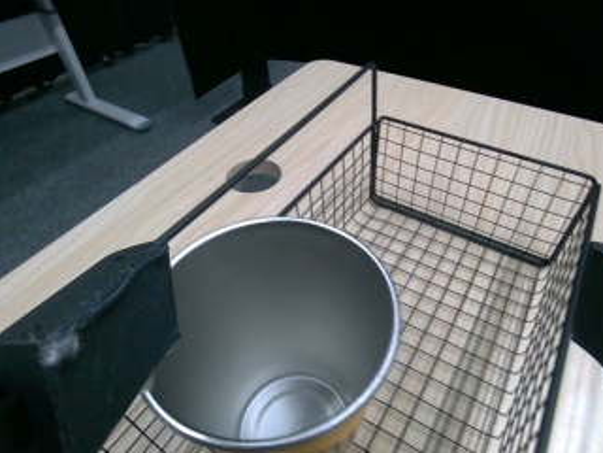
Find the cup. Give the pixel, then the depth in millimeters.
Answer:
(277, 319), 199 millimeters

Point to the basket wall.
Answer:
(485, 189)

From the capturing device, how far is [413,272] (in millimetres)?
282

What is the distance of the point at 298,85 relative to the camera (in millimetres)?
498

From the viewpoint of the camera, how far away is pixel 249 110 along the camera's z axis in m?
0.464

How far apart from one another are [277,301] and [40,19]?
184.4 centimetres

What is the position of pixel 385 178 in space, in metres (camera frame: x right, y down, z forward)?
(0.076, -0.043, 0.361)

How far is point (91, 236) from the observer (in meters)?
0.337

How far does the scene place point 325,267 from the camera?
168mm

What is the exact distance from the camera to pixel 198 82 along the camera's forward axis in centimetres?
141.6

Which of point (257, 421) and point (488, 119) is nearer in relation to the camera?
point (257, 421)

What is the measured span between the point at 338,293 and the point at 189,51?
136.2 cm

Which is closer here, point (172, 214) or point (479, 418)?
point (479, 418)

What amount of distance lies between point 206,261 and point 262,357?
0.078 meters

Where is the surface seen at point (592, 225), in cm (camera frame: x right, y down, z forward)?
(15.0, 0.0, 19.7)

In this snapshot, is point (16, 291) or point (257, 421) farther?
point (16, 291)

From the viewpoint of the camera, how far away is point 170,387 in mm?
156

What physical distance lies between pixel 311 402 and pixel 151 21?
7.972 feet

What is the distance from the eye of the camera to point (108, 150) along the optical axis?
1567 mm
